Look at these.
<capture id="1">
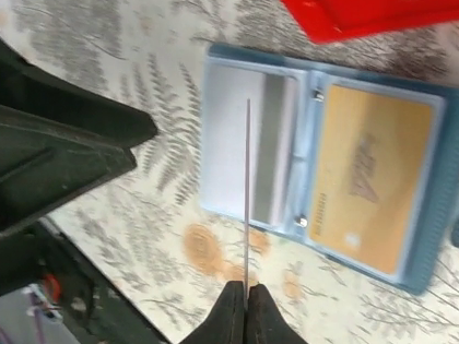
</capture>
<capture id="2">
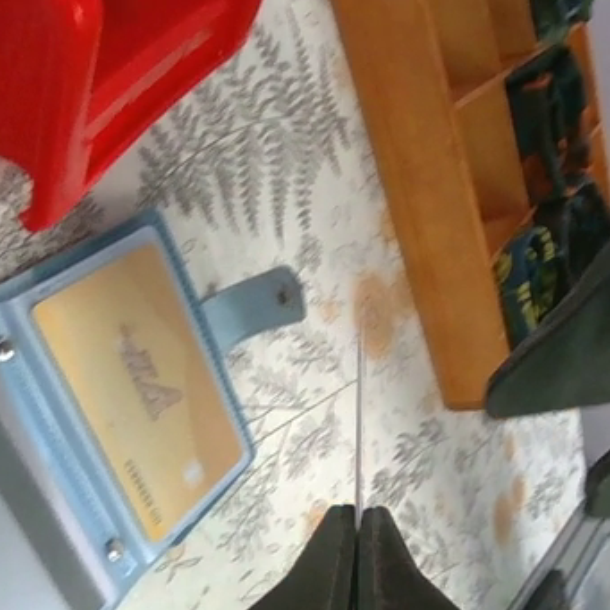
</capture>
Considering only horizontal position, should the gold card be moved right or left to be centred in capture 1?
Left
